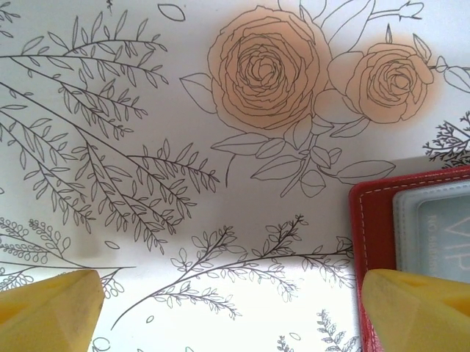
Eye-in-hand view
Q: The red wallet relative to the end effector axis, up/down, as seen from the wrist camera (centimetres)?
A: 2.3 cm up
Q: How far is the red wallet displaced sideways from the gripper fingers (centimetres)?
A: 4.3 cm to the right
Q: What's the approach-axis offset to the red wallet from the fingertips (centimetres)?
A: Around 1.4 cm
